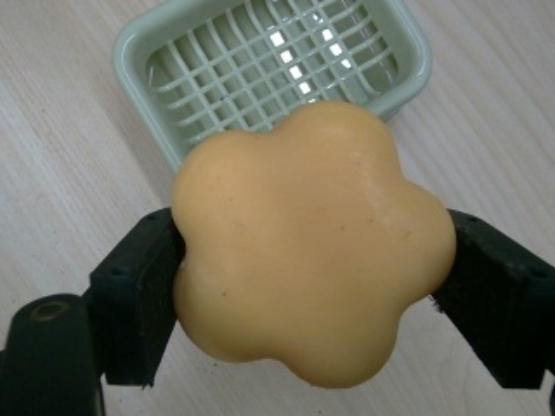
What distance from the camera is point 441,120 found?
0.642 ft

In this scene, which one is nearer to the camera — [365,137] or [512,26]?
[365,137]

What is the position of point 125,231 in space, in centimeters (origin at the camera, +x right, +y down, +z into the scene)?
(-7.1, 1.1, 17.5)

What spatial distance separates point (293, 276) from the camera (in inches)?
2.92

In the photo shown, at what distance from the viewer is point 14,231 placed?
0.555 feet

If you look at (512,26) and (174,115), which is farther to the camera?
(512,26)

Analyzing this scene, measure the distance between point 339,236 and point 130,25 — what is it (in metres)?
0.13

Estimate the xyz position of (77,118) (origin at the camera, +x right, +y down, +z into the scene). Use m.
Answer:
(-0.094, -0.042, 0.175)

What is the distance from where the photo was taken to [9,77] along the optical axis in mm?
172

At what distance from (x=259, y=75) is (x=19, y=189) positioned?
0.401 ft

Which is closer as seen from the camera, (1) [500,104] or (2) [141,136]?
(2) [141,136]

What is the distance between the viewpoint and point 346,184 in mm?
74

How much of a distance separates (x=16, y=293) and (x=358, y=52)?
0.633 feet

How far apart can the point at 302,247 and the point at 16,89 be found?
0.563ft

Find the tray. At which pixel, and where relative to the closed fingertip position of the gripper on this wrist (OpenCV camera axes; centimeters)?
(269,52), offset (-1.1, -7.9, 6.3)

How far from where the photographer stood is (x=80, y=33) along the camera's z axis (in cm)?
17.7

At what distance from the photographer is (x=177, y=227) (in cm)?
8.7

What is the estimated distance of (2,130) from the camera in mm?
171
